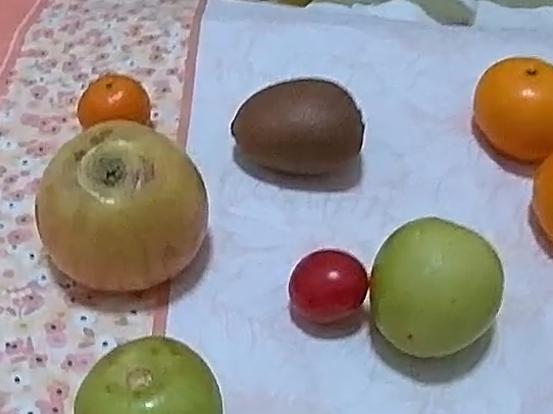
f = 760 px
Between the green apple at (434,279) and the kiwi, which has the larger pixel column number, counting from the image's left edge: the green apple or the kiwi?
the green apple

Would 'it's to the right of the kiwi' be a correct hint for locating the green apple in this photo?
yes

